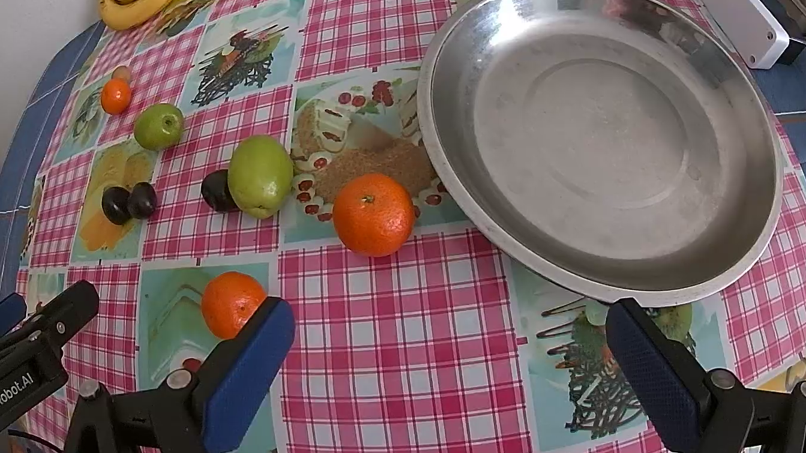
[request] Before I do anything, I need to know how wide the orange at [374, 214] is. Use centimetres.
[reply] I'd estimate 3.8 centimeters.
[request] Who's farther from the camera here, the steel plate or the green fruit at [261, 168]?
[reply] The steel plate is more distant.
[request] I need the actual distance from the orange at [374, 214] to the steel plate at [607, 144], not the on-screen one. Use centimetres.
[reply] Best guess: 14.2 centimeters.
